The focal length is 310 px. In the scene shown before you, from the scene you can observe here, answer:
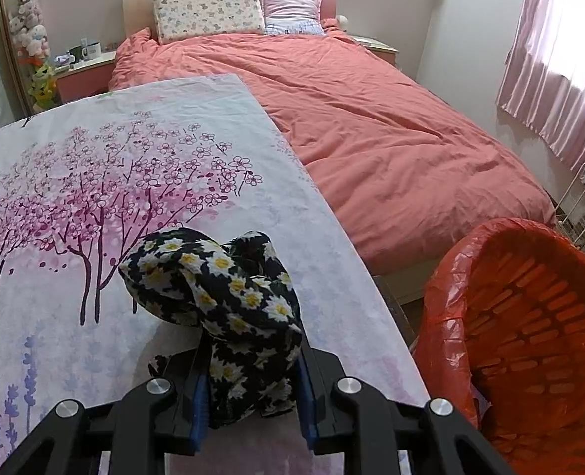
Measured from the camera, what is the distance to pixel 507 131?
6.231 feet

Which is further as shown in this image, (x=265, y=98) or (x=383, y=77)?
(x=383, y=77)

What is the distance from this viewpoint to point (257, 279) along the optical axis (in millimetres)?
91

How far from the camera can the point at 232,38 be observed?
1468 millimetres

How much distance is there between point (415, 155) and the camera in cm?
74.4

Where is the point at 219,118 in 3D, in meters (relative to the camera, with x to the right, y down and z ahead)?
(-0.063, -0.107, 0.253)

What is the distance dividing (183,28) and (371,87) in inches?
45.26

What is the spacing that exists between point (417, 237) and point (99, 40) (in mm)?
2146

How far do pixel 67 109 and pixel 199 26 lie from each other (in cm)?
162.1

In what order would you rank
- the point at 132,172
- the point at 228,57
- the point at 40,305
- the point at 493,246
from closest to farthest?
the point at 40,305 < the point at 132,172 < the point at 493,246 < the point at 228,57

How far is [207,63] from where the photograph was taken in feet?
3.772

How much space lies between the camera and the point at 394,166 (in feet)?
2.228

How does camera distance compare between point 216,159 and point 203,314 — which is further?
point 216,159

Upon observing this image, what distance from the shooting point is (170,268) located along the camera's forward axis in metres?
0.086

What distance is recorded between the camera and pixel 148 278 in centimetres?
8.7

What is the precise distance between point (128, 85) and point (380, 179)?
3.228 feet

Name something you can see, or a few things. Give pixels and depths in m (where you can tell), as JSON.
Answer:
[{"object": "lined basket", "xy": [540, 357]}, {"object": "bed", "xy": [381, 138], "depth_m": 0.796}]

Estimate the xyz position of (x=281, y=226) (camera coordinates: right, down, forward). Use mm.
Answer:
(-6, -6, 170)
